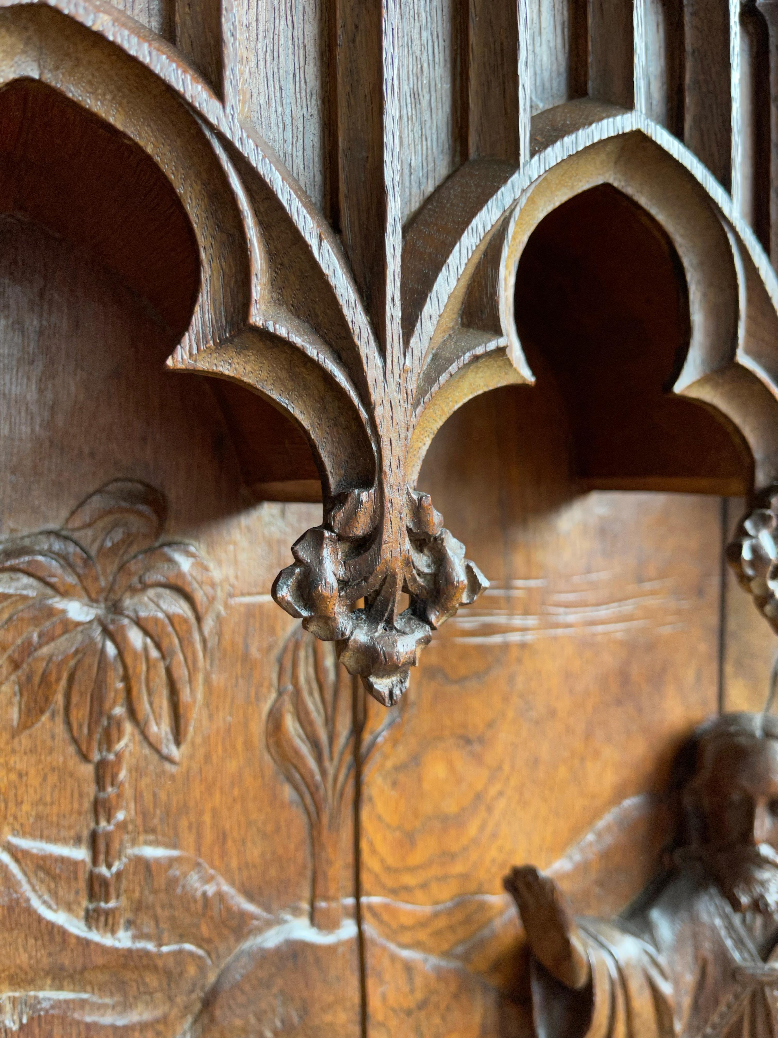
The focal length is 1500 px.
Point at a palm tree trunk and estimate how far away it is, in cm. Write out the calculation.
Position in the image: (109, 823)
Endpoints: (103, 931), (121, 697)
Apparent size = sqrt((121 - 103)^2 + (931 - 697)^2) = 235 px
Real size: about 6.4 cm
Depth = focal length * real size / apparent size = 1500 * 6.4 / 235 = 40.9 cm
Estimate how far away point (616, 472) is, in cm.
47.3
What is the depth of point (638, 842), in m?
0.498
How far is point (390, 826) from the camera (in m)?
0.453
